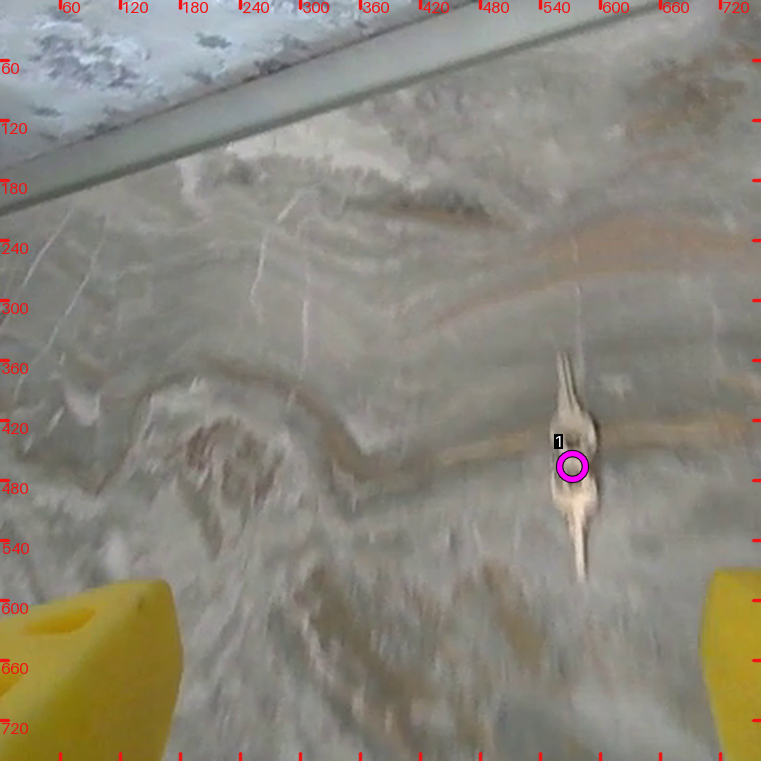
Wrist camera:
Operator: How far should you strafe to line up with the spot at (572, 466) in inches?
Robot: right by 1.6 inches
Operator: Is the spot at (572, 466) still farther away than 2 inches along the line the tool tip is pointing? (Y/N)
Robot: Y
